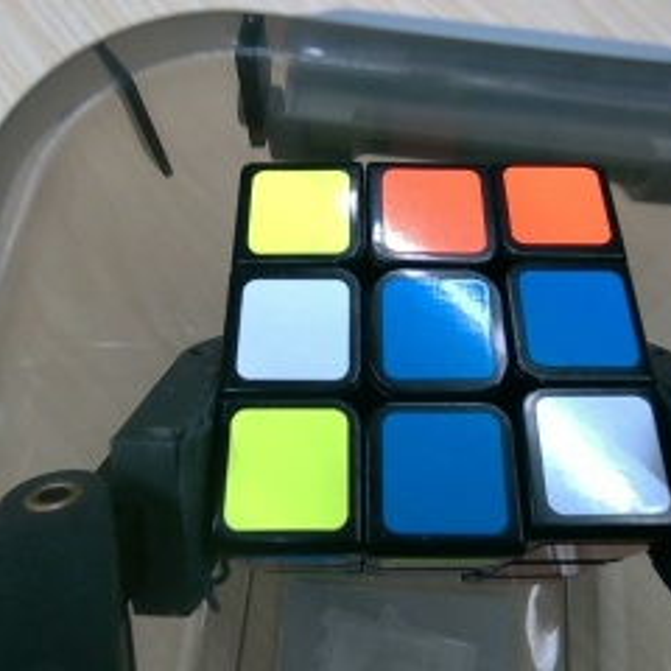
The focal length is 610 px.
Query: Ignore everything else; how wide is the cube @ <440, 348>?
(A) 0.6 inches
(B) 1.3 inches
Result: A
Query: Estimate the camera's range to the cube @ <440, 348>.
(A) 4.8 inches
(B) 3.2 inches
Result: B
